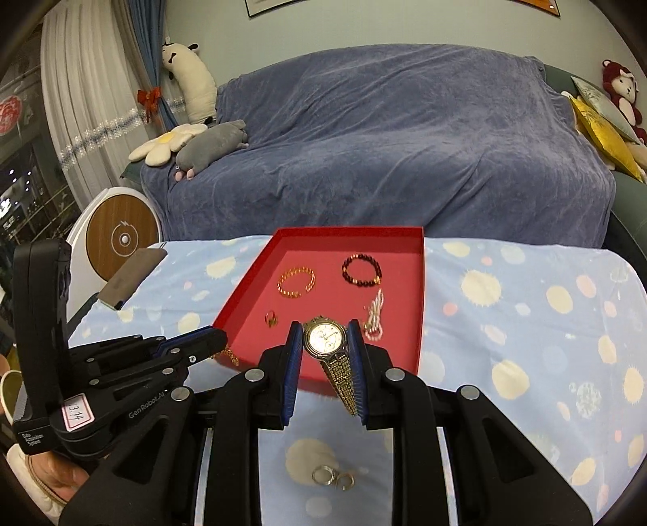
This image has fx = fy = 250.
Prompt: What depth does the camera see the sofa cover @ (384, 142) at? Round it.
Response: roughly 0.82 metres

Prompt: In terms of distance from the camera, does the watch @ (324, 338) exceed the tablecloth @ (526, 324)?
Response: no

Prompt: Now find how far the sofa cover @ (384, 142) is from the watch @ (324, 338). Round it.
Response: roughly 0.87 metres

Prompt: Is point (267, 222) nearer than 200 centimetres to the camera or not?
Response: yes

